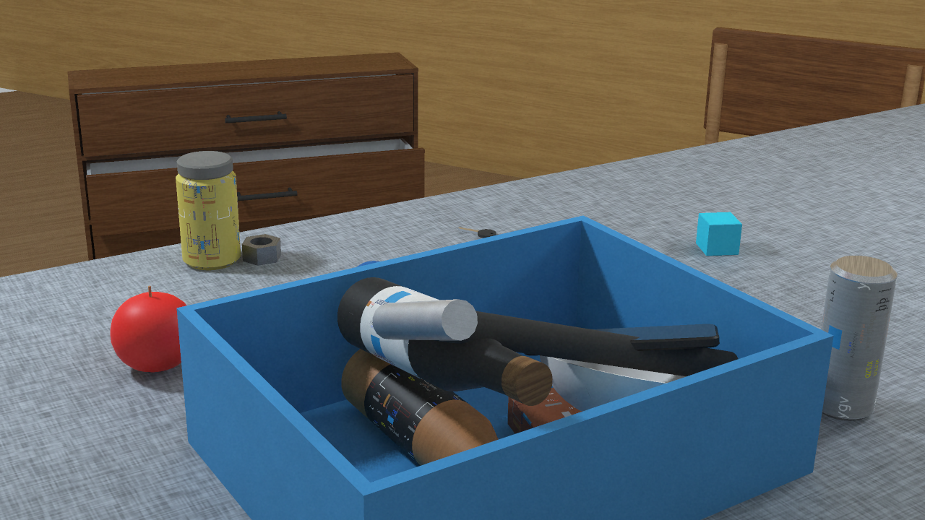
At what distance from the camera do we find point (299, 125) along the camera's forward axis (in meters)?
2.553

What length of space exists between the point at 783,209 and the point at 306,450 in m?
0.921

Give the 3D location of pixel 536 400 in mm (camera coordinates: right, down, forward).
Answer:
(49, 94, 784)

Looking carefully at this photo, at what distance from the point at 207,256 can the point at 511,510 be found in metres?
0.624

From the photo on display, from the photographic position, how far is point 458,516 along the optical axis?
72.7 centimetres

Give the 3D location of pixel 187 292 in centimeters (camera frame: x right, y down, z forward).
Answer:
(-28.7, 3.4, 122.8)

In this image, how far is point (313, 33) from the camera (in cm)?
436.9

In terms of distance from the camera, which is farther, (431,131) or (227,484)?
(431,131)

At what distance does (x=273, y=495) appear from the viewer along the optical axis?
2.651 feet

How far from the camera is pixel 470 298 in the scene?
105.7 cm

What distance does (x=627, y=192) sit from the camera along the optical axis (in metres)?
1.541

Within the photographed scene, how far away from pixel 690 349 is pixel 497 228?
52.8 centimetres

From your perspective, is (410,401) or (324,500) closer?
(324,500)

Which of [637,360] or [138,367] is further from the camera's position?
[138,367]

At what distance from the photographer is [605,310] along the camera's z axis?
1097mm

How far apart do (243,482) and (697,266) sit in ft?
2.100

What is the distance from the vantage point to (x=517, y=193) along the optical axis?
1531mm
